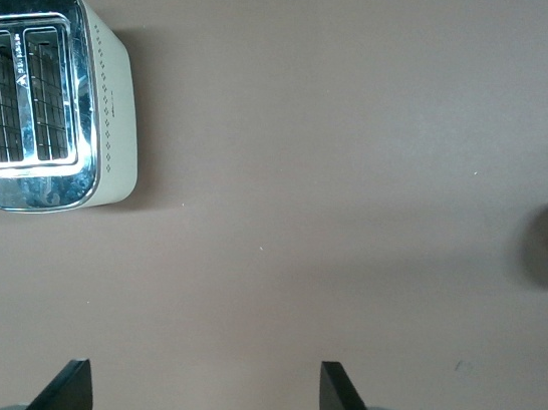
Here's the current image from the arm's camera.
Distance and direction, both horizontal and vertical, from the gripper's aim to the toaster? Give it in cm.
left 20.7 cm, then up 21.7 cm
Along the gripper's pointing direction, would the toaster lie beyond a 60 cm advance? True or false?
false
